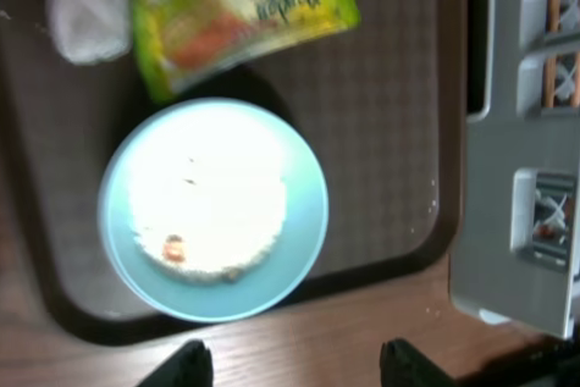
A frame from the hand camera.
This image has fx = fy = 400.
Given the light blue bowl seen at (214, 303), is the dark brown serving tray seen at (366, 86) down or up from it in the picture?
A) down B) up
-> B) up
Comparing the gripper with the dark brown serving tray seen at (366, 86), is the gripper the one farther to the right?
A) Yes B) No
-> B) No
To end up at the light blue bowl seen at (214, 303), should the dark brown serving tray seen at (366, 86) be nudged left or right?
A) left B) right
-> A) left
